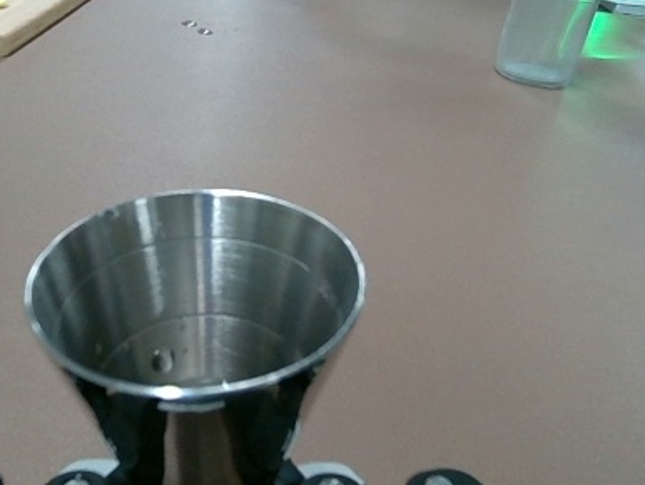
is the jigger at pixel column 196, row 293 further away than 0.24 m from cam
No

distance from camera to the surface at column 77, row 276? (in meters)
0.114 m

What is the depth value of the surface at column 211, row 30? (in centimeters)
60.5 cm

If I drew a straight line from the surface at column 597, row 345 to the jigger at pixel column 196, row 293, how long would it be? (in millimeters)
219 mm

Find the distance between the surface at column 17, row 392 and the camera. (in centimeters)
21.4 cm

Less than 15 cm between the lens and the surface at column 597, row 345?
No

